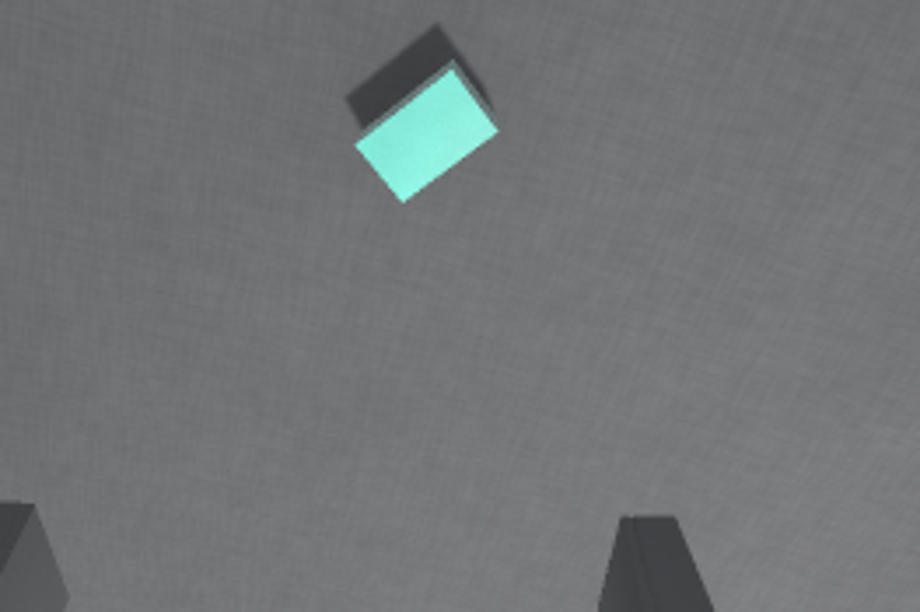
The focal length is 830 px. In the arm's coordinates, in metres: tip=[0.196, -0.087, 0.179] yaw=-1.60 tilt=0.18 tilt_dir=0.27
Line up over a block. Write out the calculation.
Block: pixel (428, 131)
Going straight down, the gripper lands at: (416, 176)
Error right in the image ≈ 0.004 m
Error up in the image ≈ 0.015 m
Image right, in the arm's axes = (cos(yaw), sin(yaw)) = (cos(-1.60), sin(-1.60)) = (-0.029, -1.000)
Image up, in the arm's axes = (-sin(yaw), cos(yaw)) = (1.000, -0.029)
Move = error right · image right + error up · image up = 0.004 · (-0.029, -1.000) + 0.015 · (1.000, -0.029) = (0.015, -0.004) m
Goal = tip + move = (0.196, -0.087) + (0.015, -0.004) = (0.211, -0.091) m
Distance to move = √(0.015² + (-0.004)²) = 0.016 m
Lined up already (within 0.02 m)? 0.016 < 0.02, so yes
